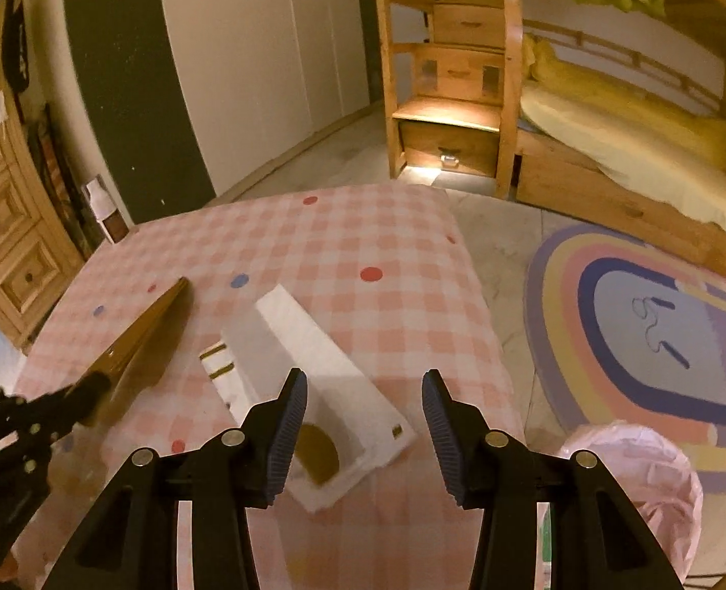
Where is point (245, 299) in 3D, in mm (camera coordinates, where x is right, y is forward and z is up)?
(-83, 212, -3)

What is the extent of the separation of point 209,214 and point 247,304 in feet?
0.564

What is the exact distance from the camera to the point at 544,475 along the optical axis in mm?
63

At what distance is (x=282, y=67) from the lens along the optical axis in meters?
1.232

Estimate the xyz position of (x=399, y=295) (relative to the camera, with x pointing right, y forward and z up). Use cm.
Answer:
(2.3, 20.1, 0.0)

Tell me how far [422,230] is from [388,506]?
0.680ft

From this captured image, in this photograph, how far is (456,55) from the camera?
103.1 centimetres

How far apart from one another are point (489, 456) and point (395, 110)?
1.260 m

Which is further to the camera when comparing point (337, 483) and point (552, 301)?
point (552, 301)

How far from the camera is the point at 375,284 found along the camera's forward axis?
209 mm

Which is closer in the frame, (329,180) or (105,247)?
(105,247)

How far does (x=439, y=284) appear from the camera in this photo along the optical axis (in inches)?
8.28

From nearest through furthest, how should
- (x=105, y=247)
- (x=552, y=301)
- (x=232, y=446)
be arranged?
(x=232, y=446)
(x=105, y=247)
(x=552, y=301)

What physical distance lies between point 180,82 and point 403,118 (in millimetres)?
860

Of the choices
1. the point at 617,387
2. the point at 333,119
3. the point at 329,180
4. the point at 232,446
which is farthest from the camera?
the point at 333,119

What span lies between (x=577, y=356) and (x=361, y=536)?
2.303 feet

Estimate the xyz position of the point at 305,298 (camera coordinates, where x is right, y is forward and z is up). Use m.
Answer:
(-0.037, 0.205, -0.002)

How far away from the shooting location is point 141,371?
173 millimetres

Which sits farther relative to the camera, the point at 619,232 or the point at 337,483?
the point at 619,232

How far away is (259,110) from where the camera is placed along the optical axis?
122.7 cm

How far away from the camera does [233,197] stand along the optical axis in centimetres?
127.8

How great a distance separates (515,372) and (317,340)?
574mm

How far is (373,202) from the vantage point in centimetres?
28.6
